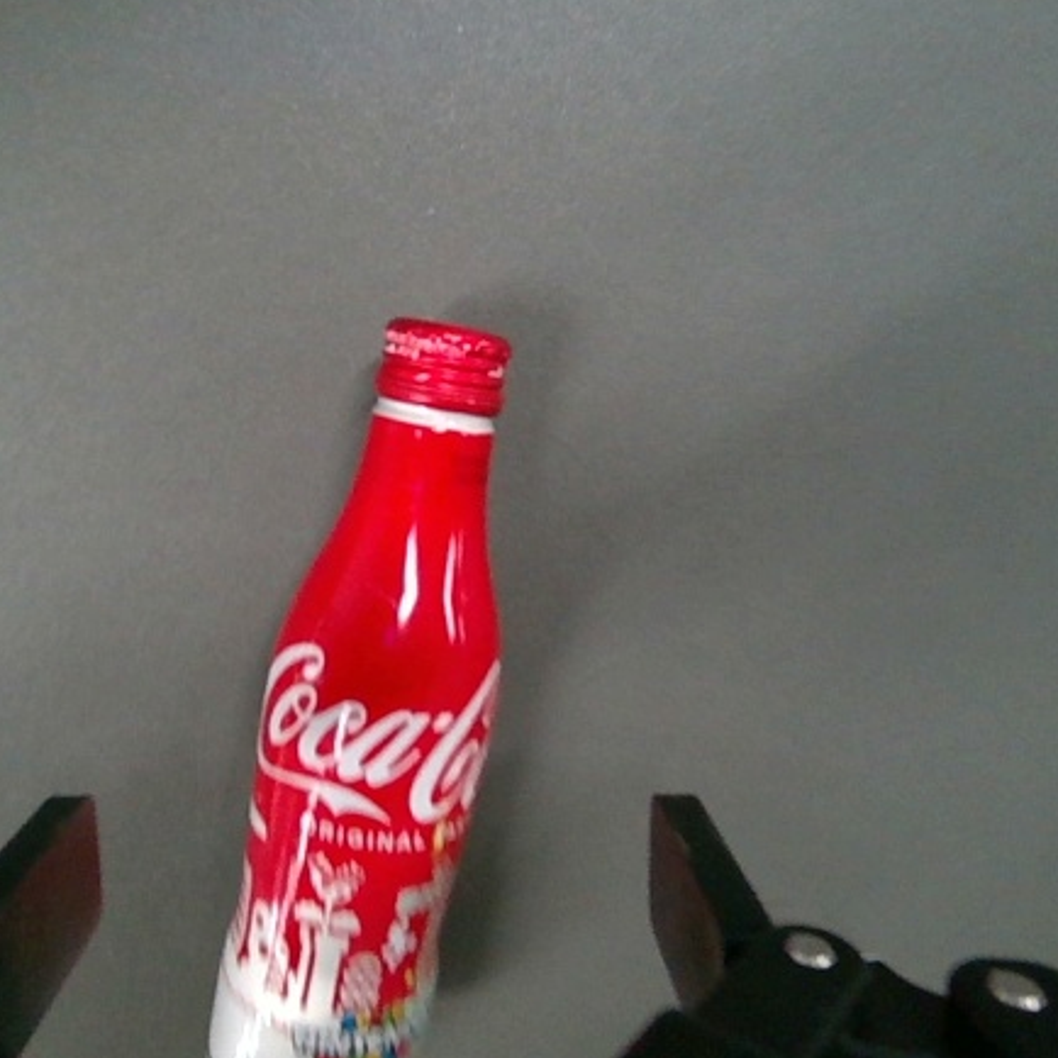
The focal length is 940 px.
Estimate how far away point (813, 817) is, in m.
0.251
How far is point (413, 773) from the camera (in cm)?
18.4
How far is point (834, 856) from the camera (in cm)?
25.4
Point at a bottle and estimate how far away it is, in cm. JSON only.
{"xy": [381, 683], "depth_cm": 18.2}
